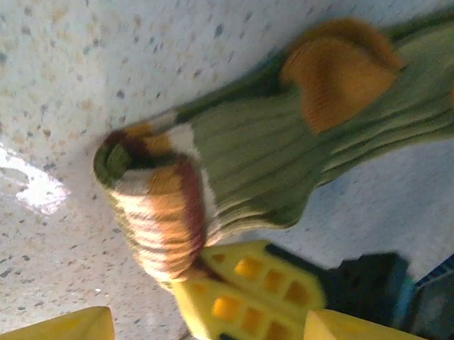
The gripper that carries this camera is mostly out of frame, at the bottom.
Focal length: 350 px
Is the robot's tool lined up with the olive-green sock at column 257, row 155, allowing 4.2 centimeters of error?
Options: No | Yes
Yes
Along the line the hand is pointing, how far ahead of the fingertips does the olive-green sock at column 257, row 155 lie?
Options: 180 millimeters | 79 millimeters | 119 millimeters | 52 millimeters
79 millimeters
